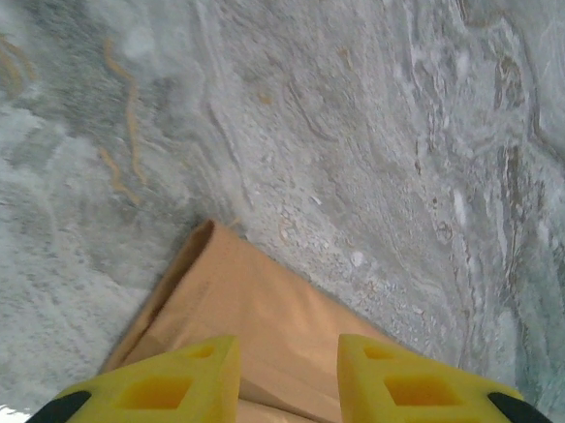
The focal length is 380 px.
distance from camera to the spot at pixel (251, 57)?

0.20 metres.

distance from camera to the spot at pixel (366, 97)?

0.24 metres.

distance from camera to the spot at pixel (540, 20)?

0.34 metres.

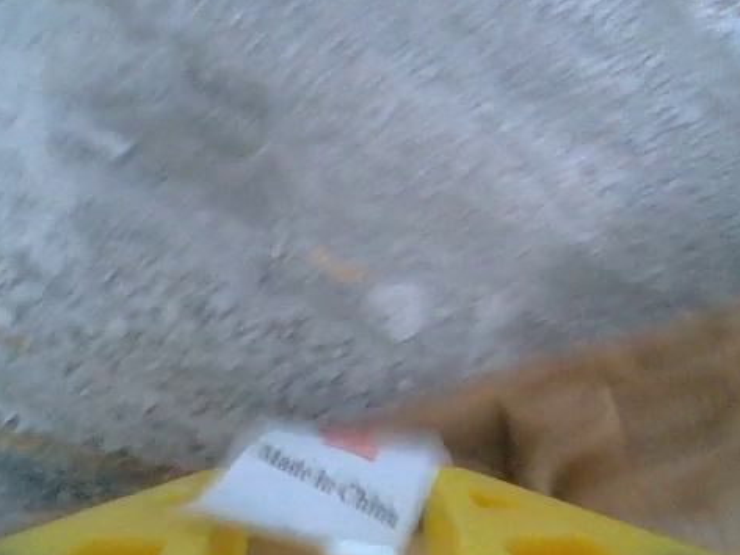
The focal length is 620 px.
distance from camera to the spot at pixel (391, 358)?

0.11 metres.

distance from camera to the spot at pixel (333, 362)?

0.10 metres.

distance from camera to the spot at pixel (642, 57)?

0.11 metres.

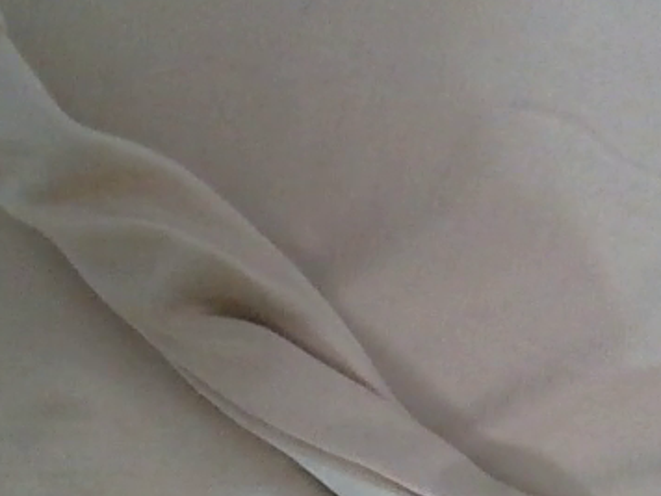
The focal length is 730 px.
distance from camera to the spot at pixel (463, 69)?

0.14 metres.

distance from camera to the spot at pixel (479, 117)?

0.14 metres.

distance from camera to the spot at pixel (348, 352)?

0.14 metres.

